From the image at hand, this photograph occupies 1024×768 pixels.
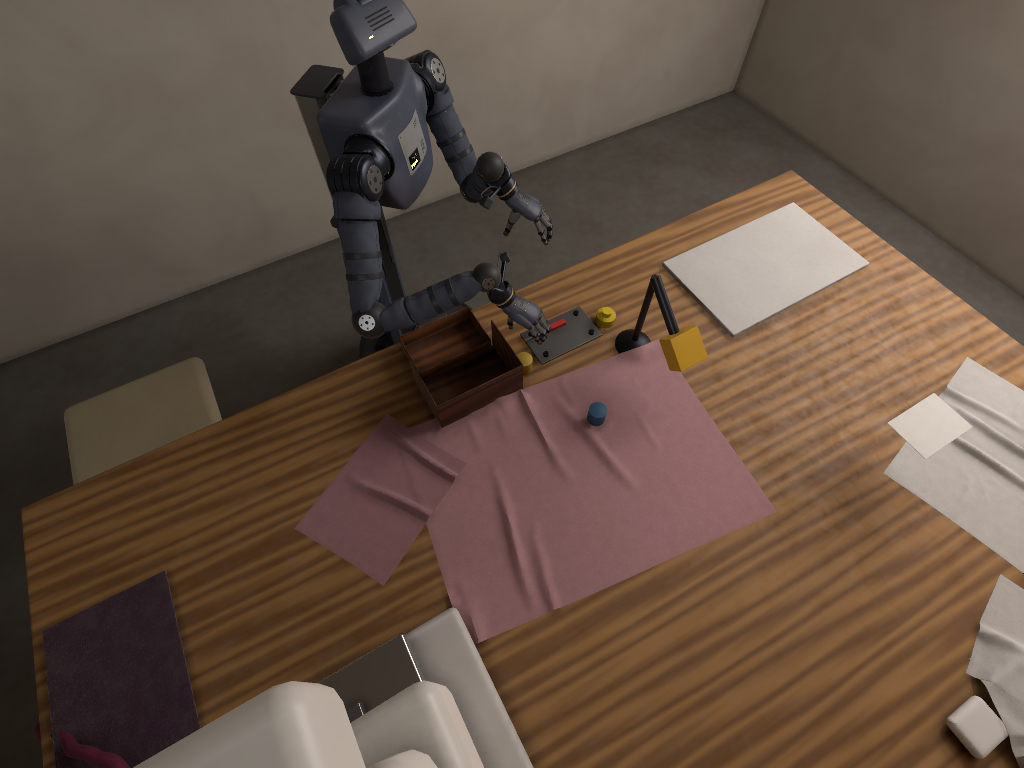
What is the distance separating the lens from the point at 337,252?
2807 mm

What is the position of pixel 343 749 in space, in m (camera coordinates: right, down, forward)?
(-0.193, 0.418, 0.602)

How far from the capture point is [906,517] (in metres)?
1.33

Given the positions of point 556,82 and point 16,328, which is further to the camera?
point 556,82

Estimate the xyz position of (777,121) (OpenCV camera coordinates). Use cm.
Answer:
(170.7, -168.7, 338.6)

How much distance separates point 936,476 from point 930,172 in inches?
86.19

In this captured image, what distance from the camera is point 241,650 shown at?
1.18 m

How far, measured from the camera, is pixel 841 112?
3.01 metres

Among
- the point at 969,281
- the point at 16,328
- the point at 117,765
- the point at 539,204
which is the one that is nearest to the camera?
the point at 117,765

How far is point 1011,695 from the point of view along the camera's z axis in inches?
43.34

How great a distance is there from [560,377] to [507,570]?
0.57m

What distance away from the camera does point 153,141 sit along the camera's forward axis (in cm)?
208.0

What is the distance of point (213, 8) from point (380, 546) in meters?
1.96

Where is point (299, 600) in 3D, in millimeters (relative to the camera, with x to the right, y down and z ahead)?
(-498, 507, 1234)

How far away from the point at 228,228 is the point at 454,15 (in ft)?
4.64

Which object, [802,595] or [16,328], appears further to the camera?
[16,328]

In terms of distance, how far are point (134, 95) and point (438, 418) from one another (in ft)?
5.70

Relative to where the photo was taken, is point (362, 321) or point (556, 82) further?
point (556, 82)

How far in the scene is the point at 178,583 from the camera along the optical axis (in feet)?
4.12

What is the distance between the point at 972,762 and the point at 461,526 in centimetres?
116.5

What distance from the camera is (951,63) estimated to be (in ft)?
8.11

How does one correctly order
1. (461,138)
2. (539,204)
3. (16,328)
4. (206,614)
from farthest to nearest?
(16,328) → (461,138) → (539,204) → (206,614)

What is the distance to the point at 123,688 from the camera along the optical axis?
1.13 meters
